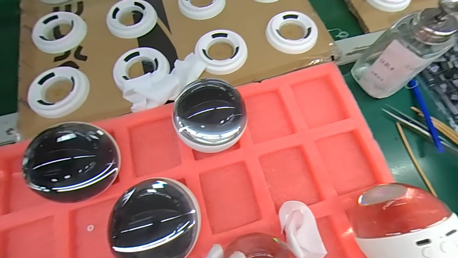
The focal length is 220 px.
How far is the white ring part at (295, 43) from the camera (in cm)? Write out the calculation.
Endpoints: (265, 32), (317, 32)
Physical span ~ 7.5 cm
Apparent span = 317 - 265 = 52 px
Depth = focal length * physical span / apparent span = 220 * 7.5 / 52 = 31.7 cm
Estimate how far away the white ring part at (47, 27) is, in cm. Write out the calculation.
Endpoints: (32, 32), (86, 32)
Physical span ~ 8.1 cm
Apparent span = 86 - 32 = 54 px
Depth = focal length * physical span / apparent span = 220 * 8.1 / 54 = 33.0 cm
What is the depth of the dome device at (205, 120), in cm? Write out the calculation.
Endpoints: (172, 116), (247, 116)
Physical span ~ 8.0 cm
Apparent span = 247 - 172 = 75 px
Depth = focal length * physical span / apparent span = 220 * 8.0 / 75 = 23.5 cm
